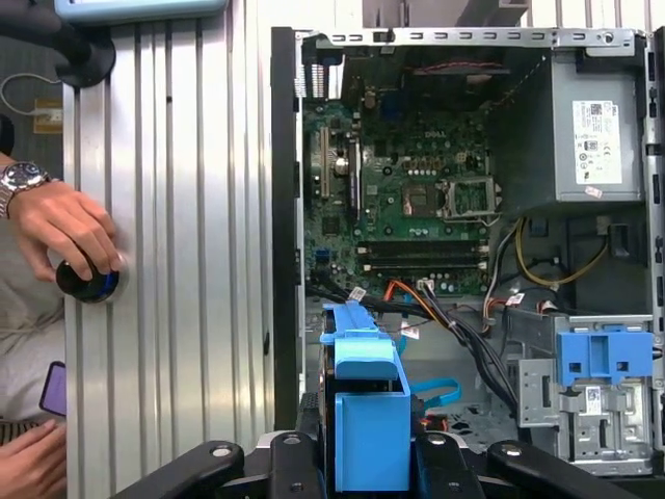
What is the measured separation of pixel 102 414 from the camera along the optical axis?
0.518 metres

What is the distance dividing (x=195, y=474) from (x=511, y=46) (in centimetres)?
40.9

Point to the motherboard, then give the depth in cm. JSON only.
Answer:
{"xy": [417, 198], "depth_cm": 51.4}

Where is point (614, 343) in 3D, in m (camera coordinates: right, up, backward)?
(0.249, -0.078, -0.357)

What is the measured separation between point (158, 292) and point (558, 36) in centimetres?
51.5

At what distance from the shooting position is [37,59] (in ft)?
4.685

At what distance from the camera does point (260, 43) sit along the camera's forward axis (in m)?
0.539

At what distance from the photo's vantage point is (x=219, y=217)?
52.9 centimetres

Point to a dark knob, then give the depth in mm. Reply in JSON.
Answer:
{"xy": [89, 280], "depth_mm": 471}

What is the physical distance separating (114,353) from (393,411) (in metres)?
0.508

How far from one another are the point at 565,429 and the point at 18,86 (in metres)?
1.817

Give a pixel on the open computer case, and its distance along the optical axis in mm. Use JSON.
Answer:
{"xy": [284, 208], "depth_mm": 354}

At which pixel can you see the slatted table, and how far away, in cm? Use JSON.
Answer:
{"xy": [176, 208], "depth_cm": 52.9}

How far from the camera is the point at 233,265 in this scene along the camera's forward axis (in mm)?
529

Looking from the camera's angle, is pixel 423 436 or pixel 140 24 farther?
pixel 140 24

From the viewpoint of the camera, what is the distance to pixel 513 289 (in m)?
0.518

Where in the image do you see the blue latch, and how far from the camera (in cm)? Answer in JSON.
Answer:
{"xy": [603, 358], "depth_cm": 36.1}

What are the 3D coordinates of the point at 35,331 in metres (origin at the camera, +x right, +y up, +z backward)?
(-0.534, -0.139, -0.740)

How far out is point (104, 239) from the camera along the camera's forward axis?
48.3 cm

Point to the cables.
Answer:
(457, 322)

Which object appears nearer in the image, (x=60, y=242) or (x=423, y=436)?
(x=423, y=436)

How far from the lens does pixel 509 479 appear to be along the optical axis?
10.5 cm

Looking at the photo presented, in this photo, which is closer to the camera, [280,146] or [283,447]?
[283,447]
